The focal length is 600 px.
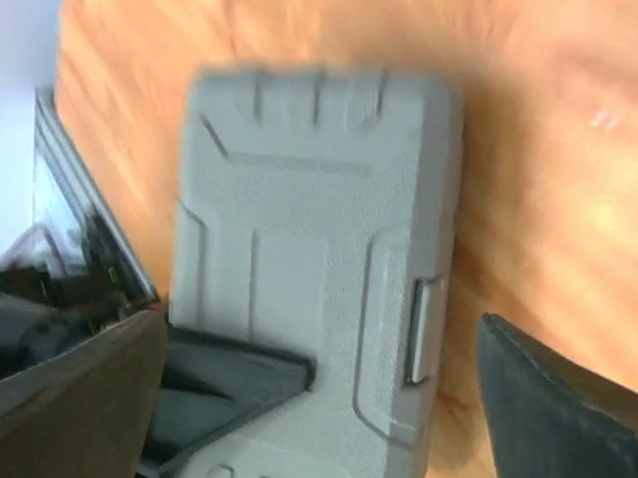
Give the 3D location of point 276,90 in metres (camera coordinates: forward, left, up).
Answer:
(0.242, 0.017, 0.059)

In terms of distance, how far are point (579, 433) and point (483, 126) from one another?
0.603 ft

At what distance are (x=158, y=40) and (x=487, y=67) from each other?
0.319 m

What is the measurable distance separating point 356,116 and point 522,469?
0.492ft

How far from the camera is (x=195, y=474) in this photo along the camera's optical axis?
0.277 meters

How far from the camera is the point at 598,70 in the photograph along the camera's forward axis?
20.7 cm

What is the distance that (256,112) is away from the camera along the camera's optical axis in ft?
0.808

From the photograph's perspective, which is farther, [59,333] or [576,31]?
[59,333]

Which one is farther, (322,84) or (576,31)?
(322,84)

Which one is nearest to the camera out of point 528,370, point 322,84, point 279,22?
point 528,370

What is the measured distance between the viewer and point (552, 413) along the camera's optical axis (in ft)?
0.315

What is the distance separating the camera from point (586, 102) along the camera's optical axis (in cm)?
21.3

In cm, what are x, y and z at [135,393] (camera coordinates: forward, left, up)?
(13.3, 4.0, -3.4)

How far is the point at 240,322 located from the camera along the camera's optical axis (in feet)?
0.859

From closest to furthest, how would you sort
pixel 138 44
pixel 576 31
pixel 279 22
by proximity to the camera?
pixel 576 31
pixel 279 22
pixel 138 44

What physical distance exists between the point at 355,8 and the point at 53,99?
0.587 m

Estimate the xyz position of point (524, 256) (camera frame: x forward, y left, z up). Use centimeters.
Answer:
(24.3, -8.4, -0.7)

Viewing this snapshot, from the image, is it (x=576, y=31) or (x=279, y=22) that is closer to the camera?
(x=576, y=31)

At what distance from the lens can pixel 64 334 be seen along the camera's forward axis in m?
0.308

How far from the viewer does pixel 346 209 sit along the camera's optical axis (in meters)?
0.237

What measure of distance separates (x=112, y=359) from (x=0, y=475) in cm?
3.9

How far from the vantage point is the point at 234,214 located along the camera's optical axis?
0.259m

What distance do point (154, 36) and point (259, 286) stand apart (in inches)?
12.19
